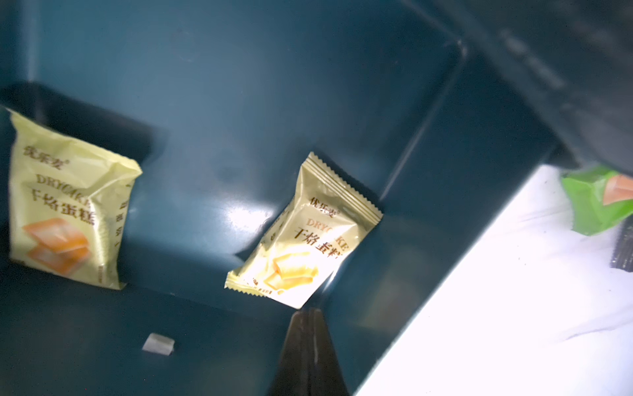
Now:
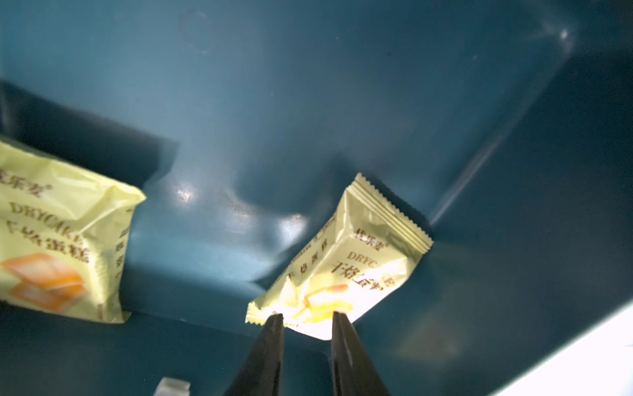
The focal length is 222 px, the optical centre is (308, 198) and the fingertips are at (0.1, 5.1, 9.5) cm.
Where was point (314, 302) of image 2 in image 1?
[283, 268]
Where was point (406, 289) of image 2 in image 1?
[361, 256]
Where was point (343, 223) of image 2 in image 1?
[300, 192]
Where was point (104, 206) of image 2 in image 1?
[109, 177]
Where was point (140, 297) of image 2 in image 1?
[135, 270]
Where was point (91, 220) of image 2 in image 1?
[98, 188]
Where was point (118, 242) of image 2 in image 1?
[118, 213]
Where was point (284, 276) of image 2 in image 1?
[258, 246]
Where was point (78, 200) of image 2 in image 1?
[89, 172]
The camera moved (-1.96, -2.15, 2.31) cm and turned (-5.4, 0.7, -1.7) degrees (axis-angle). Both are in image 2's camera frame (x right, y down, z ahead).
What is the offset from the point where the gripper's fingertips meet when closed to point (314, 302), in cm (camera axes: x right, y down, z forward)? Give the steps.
Same point in image 1: (283, 268)
Lens distortion: small
With the camera's turn undone = (283, 268) rotated by (5.4, -0.7, 1.7) degrees = (279, 245)
Parallax in y = 245 - 302 = -57 px
Pixels from centre = 245 - 198 = 47 px
Depth = (focal length · move down - pixels from centre · move ahead) / parallax = (222 · (-2.15) - 47 · 2.31) / (-57) = (-477.3 - 108.57) / (-57) = -585.87 / (-57) = 10.3 cm
Right of the camera ≈ 0.3 cm
Down from the camera ≈ 4.5 cm
From the fingertips = (right, down, depth) - fingertips = (0.3, 4.5, 10.3) - (0.1, 5.1, 9.5) = (0.2, -0.6, 0.8) cm
Between the fingers? maybe
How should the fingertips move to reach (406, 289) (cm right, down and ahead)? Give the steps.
Same point in image 1: (361, 256)
Lens distortion: small
With the camera's turn undone = (361, 256) rotated by (5.4, -0.7, 1.7) degrees = (356, 235)
Parallax in y = 235 - 289 = -54 px
Pixels from centre = 235 - 198 = 37 px
Depth = (focal length · move down - pixels from centre · move ahead) / parallax = (222 · (-2.15) - 37 · 2.31) / (-54) = (-477.3 - 85.47) / (-54) = -562.77 / (-54) = 10.4 cm
Right of the camera ≈ 4.6 cm
Down from the camera ≈ 4.0 cm
From the fingertips = (right, down, depth) - fingertips = (4.6, 4.0, 10.4) - (0.1, 5.1, 9.5) = (4.5, -1.1, 0.9) cm
Between the fingers? maybe
